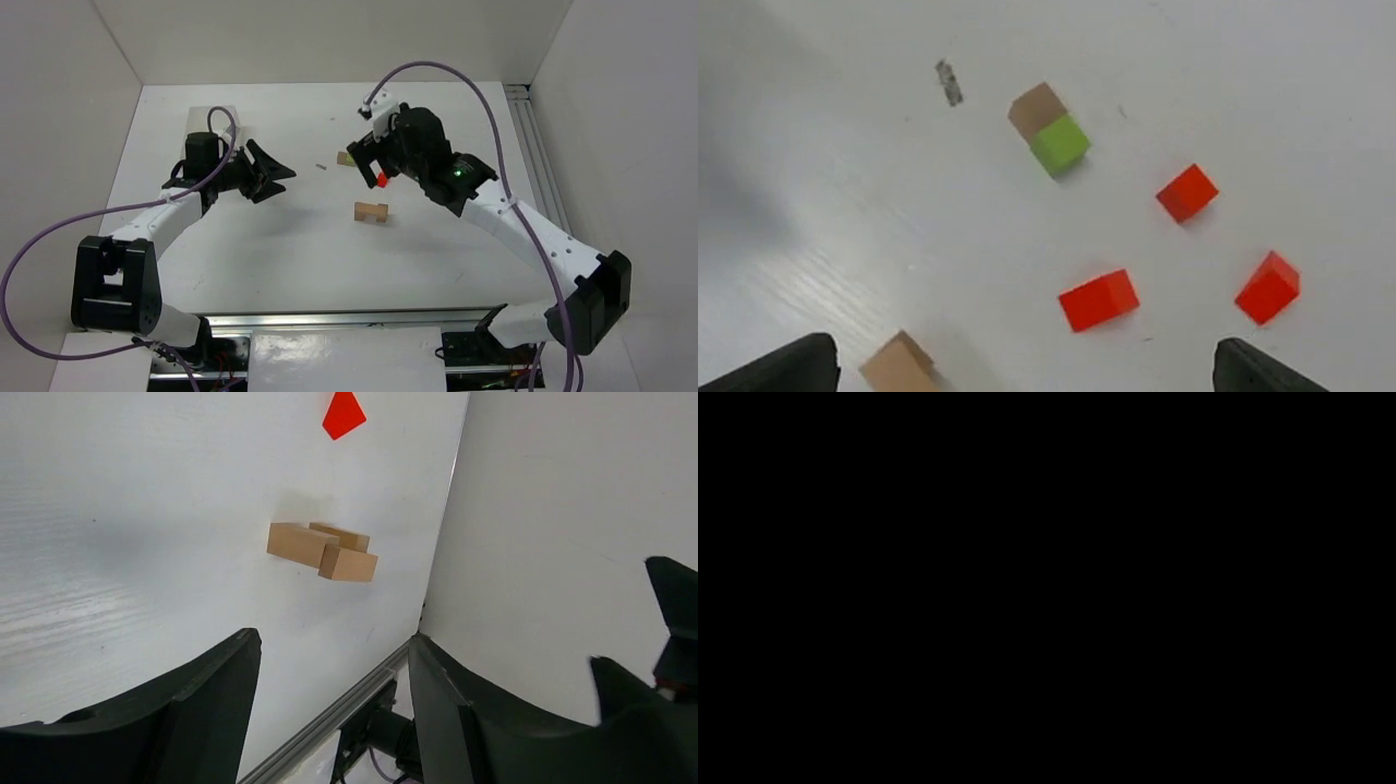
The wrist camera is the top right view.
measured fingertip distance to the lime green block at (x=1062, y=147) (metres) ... 0.267
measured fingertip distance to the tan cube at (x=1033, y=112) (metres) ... 0.275
